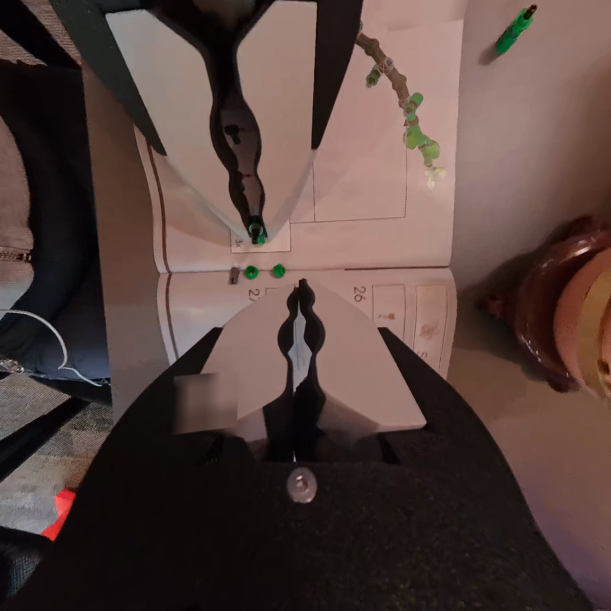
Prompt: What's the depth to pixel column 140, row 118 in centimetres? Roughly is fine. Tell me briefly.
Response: In camera coordinates, pixel column 140, row 118 has a depth of 10 centimeters.

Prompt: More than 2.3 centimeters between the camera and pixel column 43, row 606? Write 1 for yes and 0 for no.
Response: 1

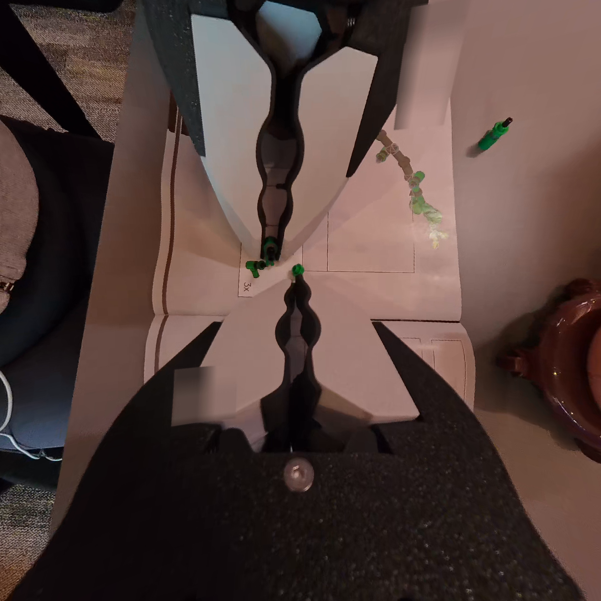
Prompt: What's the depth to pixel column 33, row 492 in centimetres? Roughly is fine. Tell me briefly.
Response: In camera coordinates, pixel column 33, row 492 has a depth of 77 centimeters.

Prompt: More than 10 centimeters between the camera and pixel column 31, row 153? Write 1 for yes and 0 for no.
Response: 1

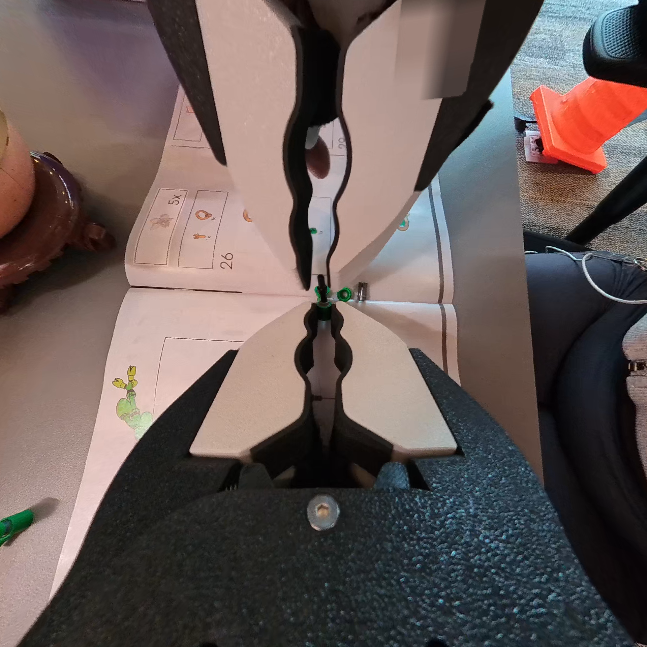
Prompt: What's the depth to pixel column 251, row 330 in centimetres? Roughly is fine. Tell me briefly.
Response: In camera coordinates, pixel column 251, row 330 has a depth of 14 centimeters.

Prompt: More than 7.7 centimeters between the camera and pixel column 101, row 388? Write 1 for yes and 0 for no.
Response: 1

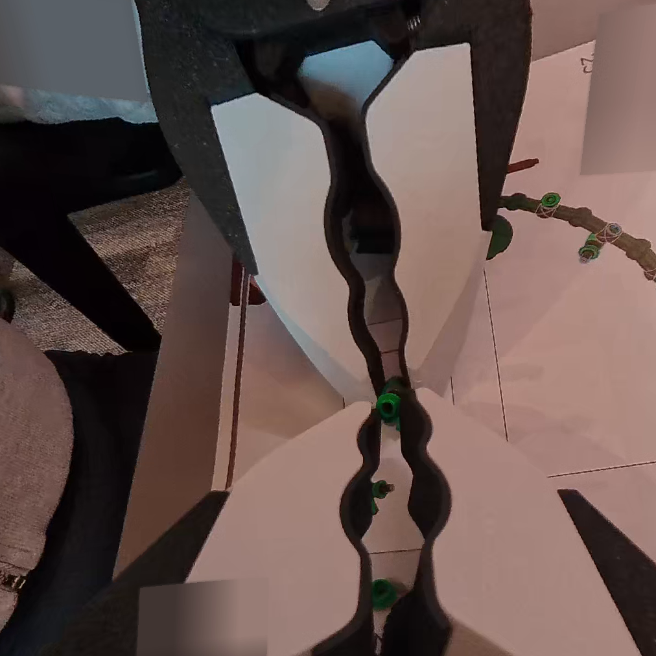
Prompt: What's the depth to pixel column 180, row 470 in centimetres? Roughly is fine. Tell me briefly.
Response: In camera coordinates, pixel column 180, row 470 has a depth of 19 centimeters.

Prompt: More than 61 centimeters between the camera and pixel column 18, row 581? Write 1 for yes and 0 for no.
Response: 0

